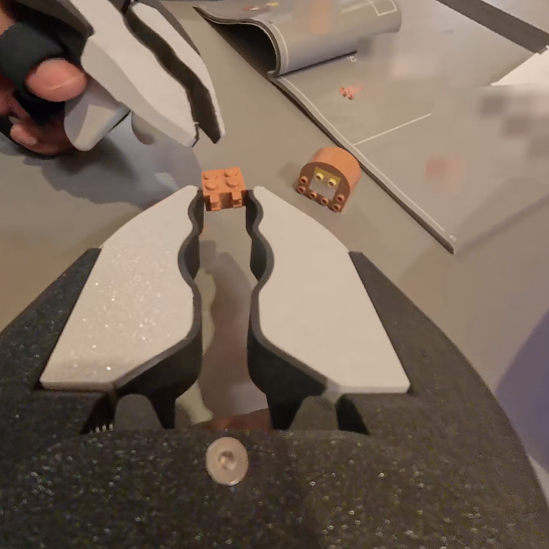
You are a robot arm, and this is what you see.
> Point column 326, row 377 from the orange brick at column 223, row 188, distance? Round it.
Around 3 inches
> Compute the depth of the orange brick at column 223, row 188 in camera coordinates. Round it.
Around 5 inches
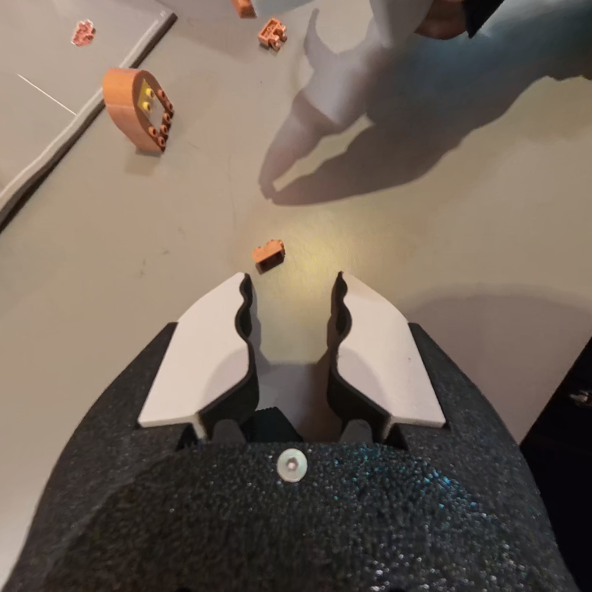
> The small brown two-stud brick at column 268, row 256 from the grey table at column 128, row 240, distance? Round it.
Around 3 inches
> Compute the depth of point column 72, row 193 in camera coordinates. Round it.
Around 6 inches
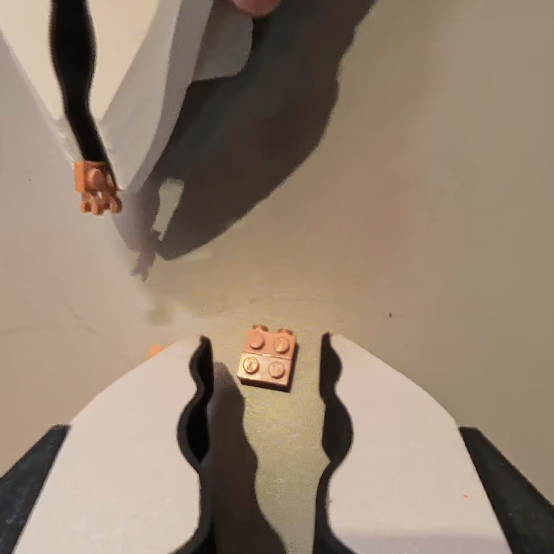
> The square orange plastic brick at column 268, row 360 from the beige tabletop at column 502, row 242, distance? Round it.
Around 3 inches
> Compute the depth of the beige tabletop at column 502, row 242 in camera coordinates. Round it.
Around 6 inches
